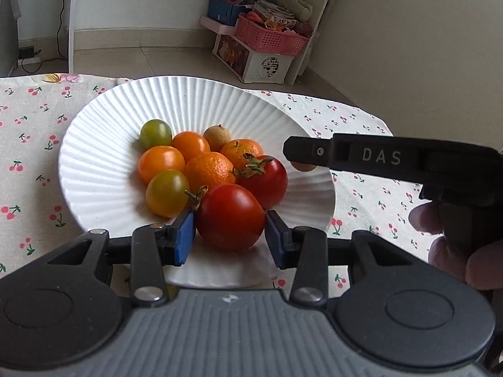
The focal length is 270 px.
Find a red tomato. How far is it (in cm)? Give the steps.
Position in the image: (230, 216)
Endpoints: (201, 202), (260, 235)
Size in pixels = sqrt((260 - 201)**2 + (235 - 202)**2) = 68 px
Actual size ~ 3.6 cm
Depth = focal length * actual size / size in pixels = 270 * 3.6 / 68 = 14.3 cm
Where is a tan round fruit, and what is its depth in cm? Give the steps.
Position in the image: (218, 136)
Endpoints: (209, 144), (225, 128)
Size in pixels = sqrt((225 - 209)**2 + (144 - 128)**2) = 23 px
Actual size ~ 2.0 cm
Depth = focal length * actual size / size in pixels = 270 * 2.0 / 23 = 23.5 cm
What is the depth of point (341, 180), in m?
0.28
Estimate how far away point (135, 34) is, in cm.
111.5
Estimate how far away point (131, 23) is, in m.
1.08
